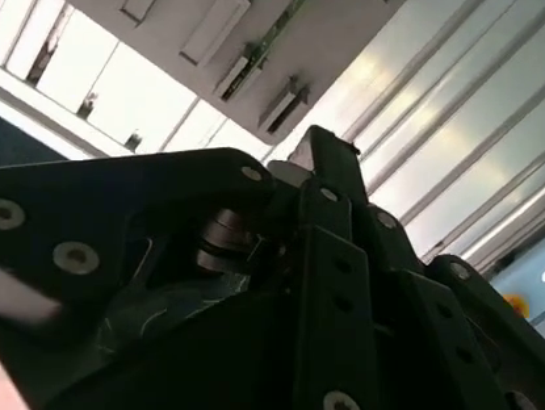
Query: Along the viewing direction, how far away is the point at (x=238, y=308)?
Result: 8.6 centimeters
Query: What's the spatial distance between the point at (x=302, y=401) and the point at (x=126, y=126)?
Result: 33.8 centimeters
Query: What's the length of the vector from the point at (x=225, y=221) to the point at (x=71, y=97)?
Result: 29.5 centimeters
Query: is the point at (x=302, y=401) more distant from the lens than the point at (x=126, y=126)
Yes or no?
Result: no
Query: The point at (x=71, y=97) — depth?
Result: 36.4 centimeters
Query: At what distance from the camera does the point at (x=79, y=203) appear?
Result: 8.6 centimeters
